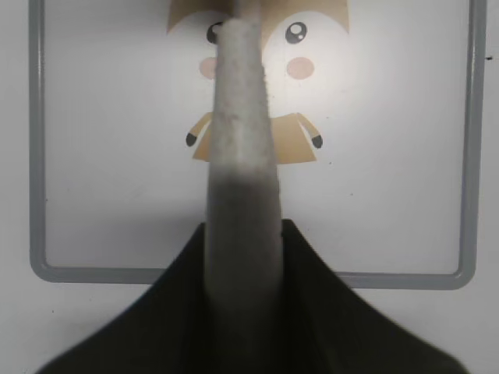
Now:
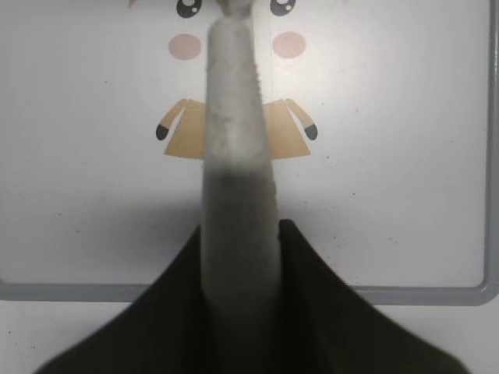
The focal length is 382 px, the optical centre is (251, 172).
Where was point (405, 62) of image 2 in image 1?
[396, 85]
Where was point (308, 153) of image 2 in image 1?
[314, 159]
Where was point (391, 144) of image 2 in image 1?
[384, 153]
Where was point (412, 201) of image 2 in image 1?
[401, 201]
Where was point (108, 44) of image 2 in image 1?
[147, 64]
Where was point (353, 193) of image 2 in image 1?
[351, 193]
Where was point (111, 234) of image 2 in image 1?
[145, 225]
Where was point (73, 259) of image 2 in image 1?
[112, 246]
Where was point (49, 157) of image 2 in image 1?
[93, 158]
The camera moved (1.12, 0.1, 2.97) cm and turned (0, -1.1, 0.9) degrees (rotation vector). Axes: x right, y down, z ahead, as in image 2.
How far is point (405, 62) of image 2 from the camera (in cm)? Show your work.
In image 1: (396, 85)
Lens distortion: small
Corrected for the turn = (396, 85) rotated by (0, 1.1, -0.9) degrees = (403, 82)
Parallax in y = 82 - 62 = 20 px
Pixels from centre = 82 - 172 = -90 px
Depth = (focal length * move down - pixels from centre * move ahead) / parallax = (382 * 0.1 - (-90) * 2.97) / 20 = (38.2 - (-267.3)) / 20 = 305.5 / 20 = 15.3 cm
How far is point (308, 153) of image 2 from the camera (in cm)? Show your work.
In image 1: (314, 159)
Lens distortion: small
Corrected for the turn = (314, 159) rotated by (0, 1.1, -0.9) degrees = (321, 158)
Parallax in x = 321 - 308 = 13 px
Pixels from centre = 321 - 251 = 70 px
Depth = (focal length * move right - pixels from centre * move ahead) / parallax = (382 * 1.12 - 70 * 2.97) / 13 = (427.84 - 207.9) / 13 = 219.94 / 13 = 16.9 cm
